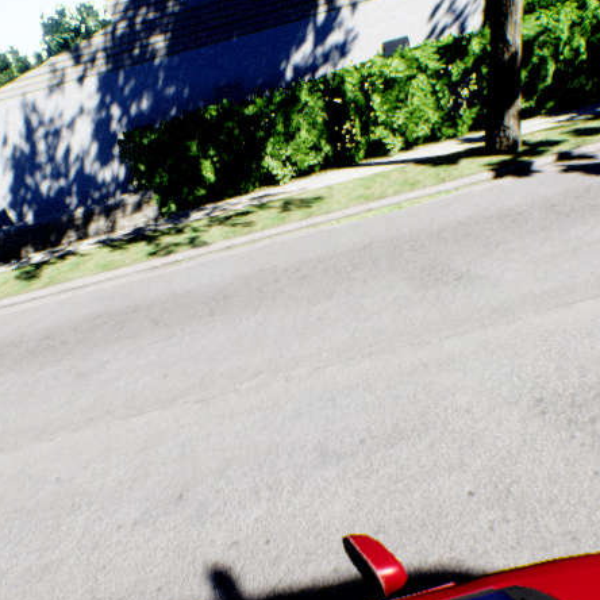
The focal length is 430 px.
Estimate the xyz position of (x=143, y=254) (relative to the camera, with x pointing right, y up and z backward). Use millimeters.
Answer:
(-3194, 901, -8619)

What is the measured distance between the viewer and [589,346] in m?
4.21

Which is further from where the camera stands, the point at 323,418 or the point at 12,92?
the point at 12,92

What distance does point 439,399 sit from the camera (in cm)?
390

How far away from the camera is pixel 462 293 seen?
5.38m

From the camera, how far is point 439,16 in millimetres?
13545

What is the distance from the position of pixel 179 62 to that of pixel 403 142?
6632 millimetres

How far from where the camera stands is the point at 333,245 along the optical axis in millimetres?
7477

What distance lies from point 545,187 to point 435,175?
210 cm

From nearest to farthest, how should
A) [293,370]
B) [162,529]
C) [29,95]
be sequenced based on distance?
[162,529], [293,370], [29,95]

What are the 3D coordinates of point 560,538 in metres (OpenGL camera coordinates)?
(1.58, -1.47, -2.71)

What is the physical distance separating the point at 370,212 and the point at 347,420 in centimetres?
550

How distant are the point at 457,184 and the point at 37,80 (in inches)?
449

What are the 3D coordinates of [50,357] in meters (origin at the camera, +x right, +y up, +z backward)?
(-3.56, -0.82, -5.77)

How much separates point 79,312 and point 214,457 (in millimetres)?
4601

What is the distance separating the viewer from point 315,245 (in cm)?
763

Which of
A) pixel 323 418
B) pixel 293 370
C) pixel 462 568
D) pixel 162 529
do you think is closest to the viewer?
pixel 462 568

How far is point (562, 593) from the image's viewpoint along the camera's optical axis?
1.51 m

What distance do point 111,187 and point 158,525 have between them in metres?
12.5

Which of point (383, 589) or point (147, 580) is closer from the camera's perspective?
point (383, 589)

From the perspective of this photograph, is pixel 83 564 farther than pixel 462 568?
Yes

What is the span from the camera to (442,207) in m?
8.06

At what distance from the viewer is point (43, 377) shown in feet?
17.5
